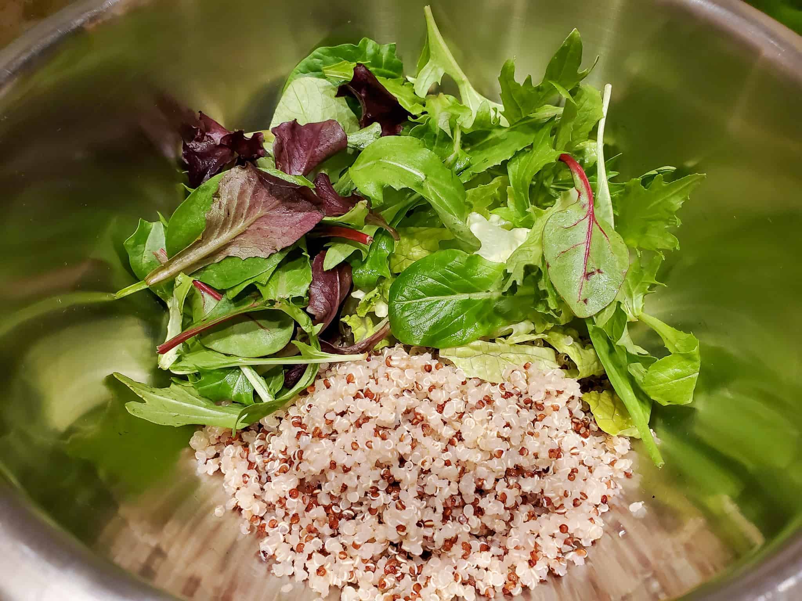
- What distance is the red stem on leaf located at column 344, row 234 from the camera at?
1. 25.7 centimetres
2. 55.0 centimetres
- 1. 25.7 centimetres
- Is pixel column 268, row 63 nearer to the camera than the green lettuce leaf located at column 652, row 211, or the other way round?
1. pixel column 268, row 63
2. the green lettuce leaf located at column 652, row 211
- 2. the green lettuce leaf located at column 652, row 211
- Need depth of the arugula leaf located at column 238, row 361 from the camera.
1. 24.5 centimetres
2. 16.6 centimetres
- 1. 24.5 centimetres
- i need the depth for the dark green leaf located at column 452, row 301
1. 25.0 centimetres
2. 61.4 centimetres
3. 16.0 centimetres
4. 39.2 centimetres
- 1. 25.0 centimetres
